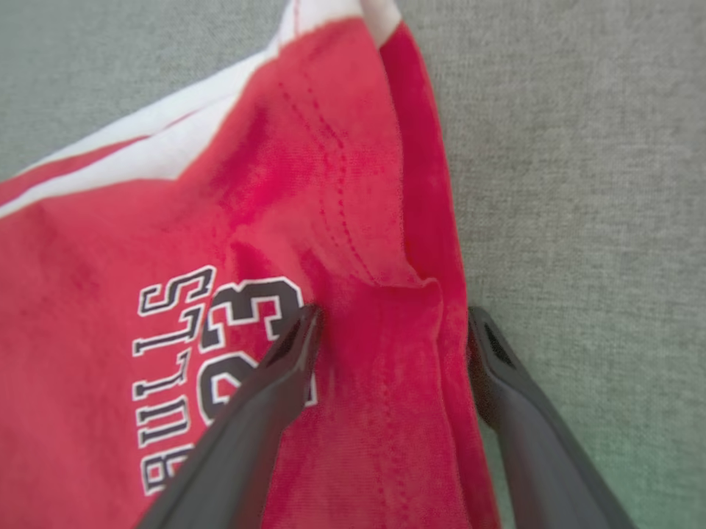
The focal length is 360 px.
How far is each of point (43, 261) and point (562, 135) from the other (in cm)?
17.7

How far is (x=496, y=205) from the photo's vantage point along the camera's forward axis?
0.092m

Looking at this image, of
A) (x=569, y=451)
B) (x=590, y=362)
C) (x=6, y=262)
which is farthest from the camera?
(x=6, y=262)

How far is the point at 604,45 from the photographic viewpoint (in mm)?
82

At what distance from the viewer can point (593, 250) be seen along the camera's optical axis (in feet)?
0.264

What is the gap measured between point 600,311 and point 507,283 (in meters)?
0.023

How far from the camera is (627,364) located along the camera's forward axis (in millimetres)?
75

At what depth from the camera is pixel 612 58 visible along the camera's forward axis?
0.081m

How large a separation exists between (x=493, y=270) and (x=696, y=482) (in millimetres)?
67

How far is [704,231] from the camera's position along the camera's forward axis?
70 millimetres

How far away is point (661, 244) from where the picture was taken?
0.242 ft

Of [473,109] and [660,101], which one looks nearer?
[660,101]

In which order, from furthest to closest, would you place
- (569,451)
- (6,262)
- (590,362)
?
(6,262)
(590,362)
(569,451)

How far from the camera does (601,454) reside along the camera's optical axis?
77 millimetres

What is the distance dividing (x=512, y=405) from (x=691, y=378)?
4.3cm

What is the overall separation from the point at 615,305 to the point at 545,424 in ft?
0.115

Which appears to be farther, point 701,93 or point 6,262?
point 6,262

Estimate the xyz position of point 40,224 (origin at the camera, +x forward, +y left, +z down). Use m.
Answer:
(0.145, 0.116, -0.015)

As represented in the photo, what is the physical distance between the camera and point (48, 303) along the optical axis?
14.2 cm

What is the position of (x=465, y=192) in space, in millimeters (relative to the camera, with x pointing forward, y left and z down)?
(96, -30, -19)

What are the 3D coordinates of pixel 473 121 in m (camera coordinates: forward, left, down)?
(0.096, -0.032, -0.038)

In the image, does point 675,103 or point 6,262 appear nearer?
point 675,103

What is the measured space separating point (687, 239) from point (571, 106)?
41 mm
